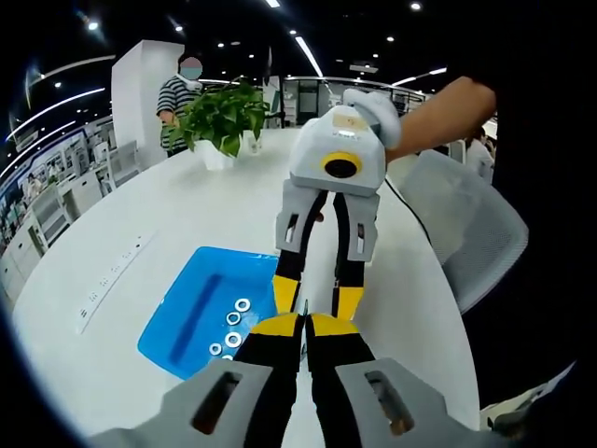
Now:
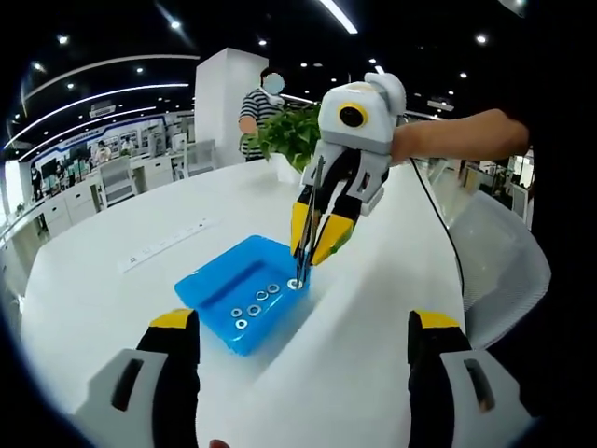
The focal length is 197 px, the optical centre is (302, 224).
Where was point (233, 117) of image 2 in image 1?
[152, 111]
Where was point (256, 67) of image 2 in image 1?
[173, 55]
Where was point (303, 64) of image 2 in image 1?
[220, 45]
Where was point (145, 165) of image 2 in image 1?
[73, 187]
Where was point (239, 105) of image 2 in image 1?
[156, 97]
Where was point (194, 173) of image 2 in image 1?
[120, 181]
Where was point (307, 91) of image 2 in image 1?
[224, 72]
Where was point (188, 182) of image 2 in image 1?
[117, 194]
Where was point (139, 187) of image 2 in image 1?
[71, 213]
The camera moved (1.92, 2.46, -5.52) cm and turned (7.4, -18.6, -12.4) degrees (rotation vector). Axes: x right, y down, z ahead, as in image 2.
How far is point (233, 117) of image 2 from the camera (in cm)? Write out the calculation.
Match in image 1: (152, 111)
Lens distortion: too large to triangulate
Depth ~ 275.4 cm
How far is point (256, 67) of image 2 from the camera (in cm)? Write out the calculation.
Match in image 1: (173, 55)
Lens distortion: too large to triangulate
Depth ~ 273.6 cm
